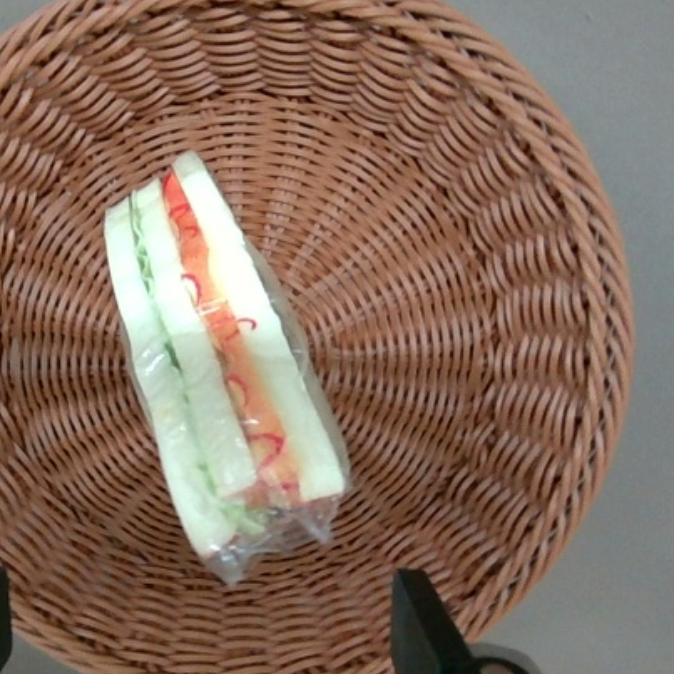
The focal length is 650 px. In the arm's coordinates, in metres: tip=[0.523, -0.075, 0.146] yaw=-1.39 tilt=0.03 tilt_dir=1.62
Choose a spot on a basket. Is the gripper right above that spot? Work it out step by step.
Basket: at (418, 196)
Where the gripper would land: (211, 551)
Gap right in the picture ≈ 0.079 m
Gap up in the picture ≈ 0.105 m
Picture right, in the arm's axes = (cos(yaw), sin(yaw)) = (cos(-1.39), sin(-1.39)) = (0.180, -0.984)
Picture up, in the arm's axes = (-sin(yaw), cos(yaw)) = (0.984, 0.180)
Move = gap right × picture right + gap up × picture up = 0.079 × (0.180, -0.984) + 0.105 × (0.984, 0.180) = (0.118, -0.059) m
New position = tip + move = (0.523, -0.075) + (0.118, -0.059) = (0.641, -0.134) m
Distance to move = √(0.118² + (-0.059)²) = 0.132 m
Lined up (within 0.02 m)? 0.132 ≥ 0.02, so no
